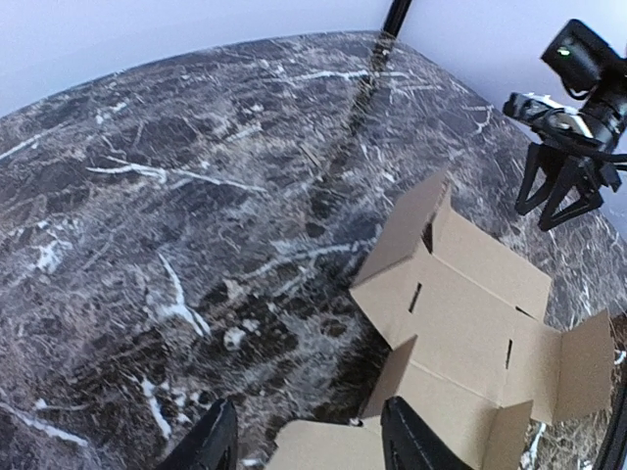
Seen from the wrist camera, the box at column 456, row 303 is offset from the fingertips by 127 mm right.
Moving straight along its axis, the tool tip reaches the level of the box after 158 mm.
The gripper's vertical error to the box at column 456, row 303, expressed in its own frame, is 74 mm down.
